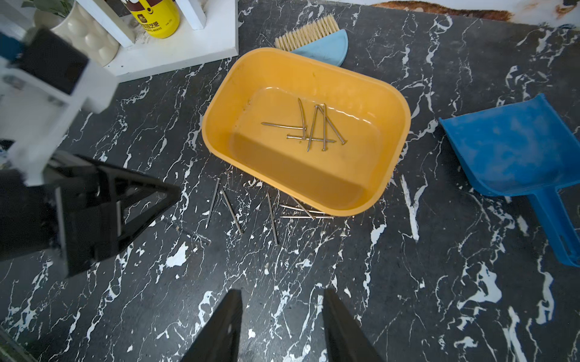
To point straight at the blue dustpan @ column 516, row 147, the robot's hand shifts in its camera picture up.
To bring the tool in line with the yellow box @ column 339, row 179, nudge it right.
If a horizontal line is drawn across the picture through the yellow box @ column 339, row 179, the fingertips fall below it.
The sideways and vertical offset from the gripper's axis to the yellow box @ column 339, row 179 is 7.9 centimetres right and 3.6 centimetres down.
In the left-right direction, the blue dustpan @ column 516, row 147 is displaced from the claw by 29.4 centimetres right.
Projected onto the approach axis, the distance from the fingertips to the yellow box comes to 19.8 centimetres.
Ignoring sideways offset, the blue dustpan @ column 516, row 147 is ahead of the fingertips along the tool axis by 18.7 centimetres.
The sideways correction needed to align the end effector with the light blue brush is 6.1 centimetres right.
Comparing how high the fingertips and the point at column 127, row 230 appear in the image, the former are lower.
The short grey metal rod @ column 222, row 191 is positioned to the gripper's left.
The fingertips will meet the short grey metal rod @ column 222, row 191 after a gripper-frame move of 9.6 centimetres left, 6.7 centimetres down and 21.8 centimetres forward.
